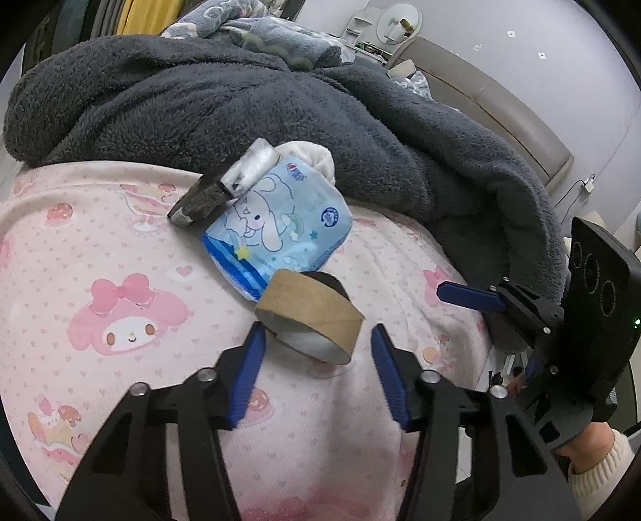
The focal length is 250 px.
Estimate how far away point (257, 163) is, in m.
0.127
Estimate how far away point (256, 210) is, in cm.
12.9
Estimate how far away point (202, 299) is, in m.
0.125
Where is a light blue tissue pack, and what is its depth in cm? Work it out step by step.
Location: (290, 221)
Edge pixels: (229, 280), (330, 183)
Size in the image = sqrt((330 - 229)**2 + (280 - 183)**2) = 140 px
Physical size ~ 7.7 cm
Depth = focal length * physical size / size in the image = 250 * 7.7 / 140 = 13.8 cm
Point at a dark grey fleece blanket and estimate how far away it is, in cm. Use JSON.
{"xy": [179, 103], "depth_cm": 14.3}
